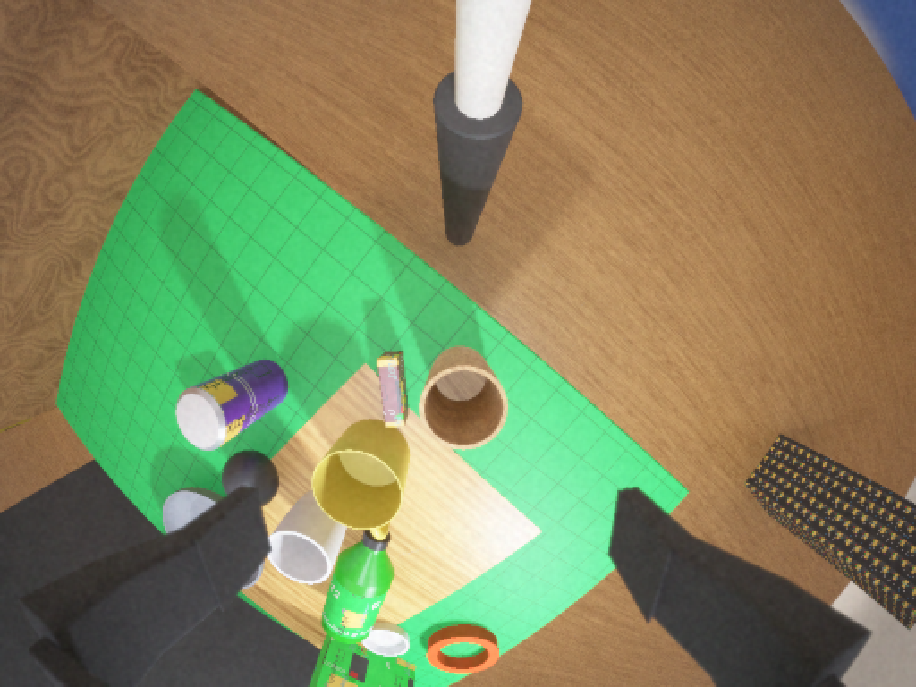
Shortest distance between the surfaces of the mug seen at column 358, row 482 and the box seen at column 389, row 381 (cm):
1.1
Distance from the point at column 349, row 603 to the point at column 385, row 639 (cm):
16.8
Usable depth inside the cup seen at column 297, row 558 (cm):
9.2
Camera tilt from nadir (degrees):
8
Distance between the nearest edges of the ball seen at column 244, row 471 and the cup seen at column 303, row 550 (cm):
2.2
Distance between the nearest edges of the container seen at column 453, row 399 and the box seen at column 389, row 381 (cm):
2.4
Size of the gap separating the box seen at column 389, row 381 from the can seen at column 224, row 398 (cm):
10.9
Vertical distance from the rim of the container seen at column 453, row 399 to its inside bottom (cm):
10.7
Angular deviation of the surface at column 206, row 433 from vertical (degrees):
89
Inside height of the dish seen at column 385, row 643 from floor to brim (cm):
1.4
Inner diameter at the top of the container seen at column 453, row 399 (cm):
5.7
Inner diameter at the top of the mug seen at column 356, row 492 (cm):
8.0
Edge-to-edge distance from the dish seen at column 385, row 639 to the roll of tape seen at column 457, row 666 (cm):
2.7
